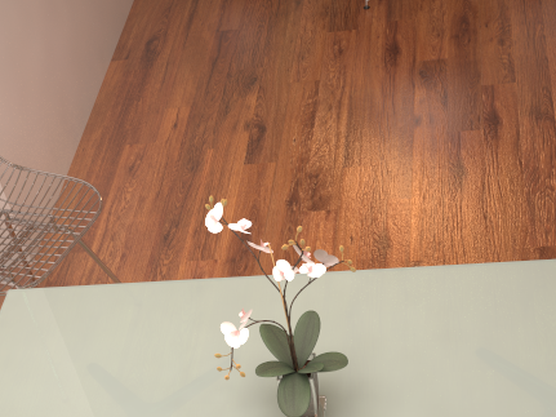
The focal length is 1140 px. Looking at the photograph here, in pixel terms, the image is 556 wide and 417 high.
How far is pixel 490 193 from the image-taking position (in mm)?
3908

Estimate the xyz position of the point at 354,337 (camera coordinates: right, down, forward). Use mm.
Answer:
(178, 302, 2659)

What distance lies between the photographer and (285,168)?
13.8 feet

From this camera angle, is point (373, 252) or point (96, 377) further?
point (373, 252)

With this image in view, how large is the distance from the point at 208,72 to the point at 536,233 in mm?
1721

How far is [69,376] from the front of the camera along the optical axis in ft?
8.88

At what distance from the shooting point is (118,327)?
2819 mm

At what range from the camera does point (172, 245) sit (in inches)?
156

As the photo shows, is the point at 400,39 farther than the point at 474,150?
Yes

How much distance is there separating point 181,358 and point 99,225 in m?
1.52

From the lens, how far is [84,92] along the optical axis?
4703 millimetres

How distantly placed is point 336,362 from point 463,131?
2.02 metres

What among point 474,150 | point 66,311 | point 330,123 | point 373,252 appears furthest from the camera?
point 330,123

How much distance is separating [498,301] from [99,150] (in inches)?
88.8

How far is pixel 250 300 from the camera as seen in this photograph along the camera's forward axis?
282 centimetres

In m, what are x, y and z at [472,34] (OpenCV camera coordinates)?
(0.78, -0.69, 4.73)

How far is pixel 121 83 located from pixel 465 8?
4.81 ft

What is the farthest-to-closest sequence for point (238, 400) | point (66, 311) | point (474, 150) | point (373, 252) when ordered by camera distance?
point (474, 150) > point (373, 252) > point (66, 311) > point (238, 400)

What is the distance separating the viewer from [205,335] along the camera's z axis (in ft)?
9.01

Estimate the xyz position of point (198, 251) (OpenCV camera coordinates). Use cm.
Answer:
(-28, 15, 392)

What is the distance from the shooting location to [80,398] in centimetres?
264

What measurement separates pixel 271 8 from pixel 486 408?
3102 millimetres

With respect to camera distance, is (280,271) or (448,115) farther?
(448,115)
